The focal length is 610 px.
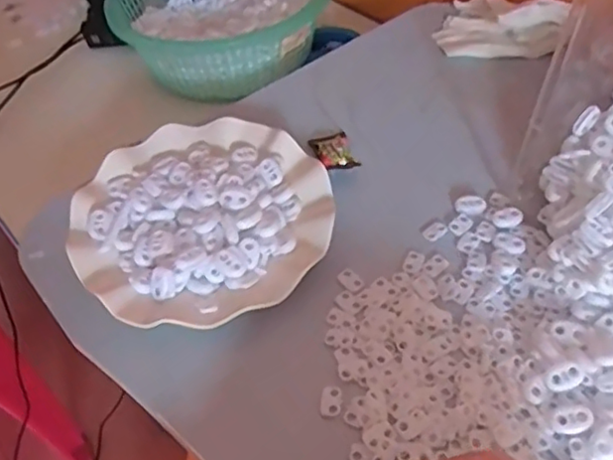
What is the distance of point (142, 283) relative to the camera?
399 mm

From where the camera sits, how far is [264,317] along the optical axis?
0.40 meters

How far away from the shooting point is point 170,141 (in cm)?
48.8

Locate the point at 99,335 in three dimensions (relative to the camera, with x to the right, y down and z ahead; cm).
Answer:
(-13.8, 7.0, 40.4)

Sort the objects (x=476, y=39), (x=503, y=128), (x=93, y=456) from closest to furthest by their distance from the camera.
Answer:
(x=503, y=128) < (x=476, y=39) < (x=93, y=456)

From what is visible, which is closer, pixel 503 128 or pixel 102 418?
pixel 503 128

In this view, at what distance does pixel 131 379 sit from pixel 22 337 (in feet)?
2.79

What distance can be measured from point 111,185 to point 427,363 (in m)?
0.26

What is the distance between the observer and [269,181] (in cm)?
45.6

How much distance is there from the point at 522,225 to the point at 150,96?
1.619ft

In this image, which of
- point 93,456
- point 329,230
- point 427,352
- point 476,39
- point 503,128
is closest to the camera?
point 427,352

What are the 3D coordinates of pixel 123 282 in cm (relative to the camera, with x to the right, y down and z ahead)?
(-12.1, 3.5, 40.0)

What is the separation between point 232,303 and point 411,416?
0.13 m

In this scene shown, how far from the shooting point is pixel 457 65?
57.3 centimetres

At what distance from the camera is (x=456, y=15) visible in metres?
0.63

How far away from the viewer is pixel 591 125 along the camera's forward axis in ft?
1.40

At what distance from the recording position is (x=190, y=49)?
0.61 m

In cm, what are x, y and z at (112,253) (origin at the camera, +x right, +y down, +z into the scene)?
(-13.3, 1.6, 41.5)

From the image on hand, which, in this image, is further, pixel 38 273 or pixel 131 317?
pixel 38 273

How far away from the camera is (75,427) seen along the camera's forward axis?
109.2 cm

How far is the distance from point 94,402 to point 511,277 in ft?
3.13

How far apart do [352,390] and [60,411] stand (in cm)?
88.1

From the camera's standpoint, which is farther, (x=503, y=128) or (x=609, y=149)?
(x=503, y=128)
